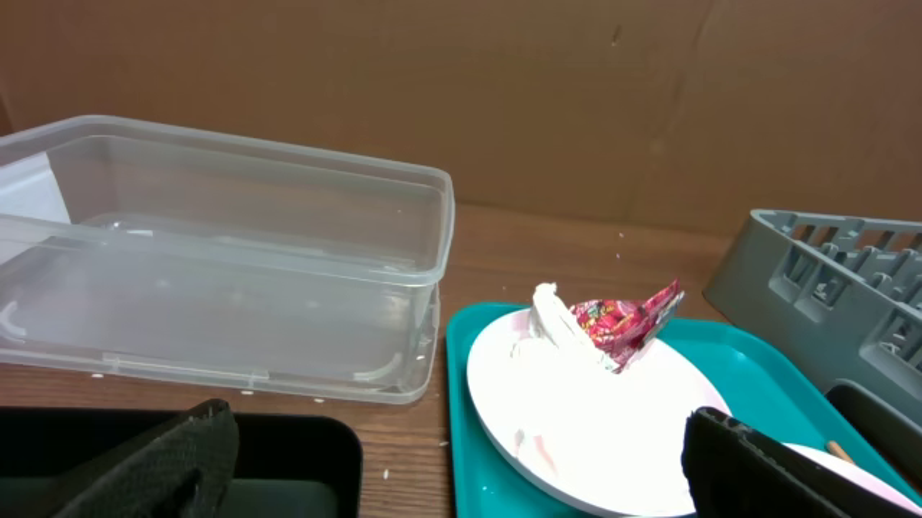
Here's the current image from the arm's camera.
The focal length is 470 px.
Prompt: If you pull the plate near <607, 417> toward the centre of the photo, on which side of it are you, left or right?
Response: Left

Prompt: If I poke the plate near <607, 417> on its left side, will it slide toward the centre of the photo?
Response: No

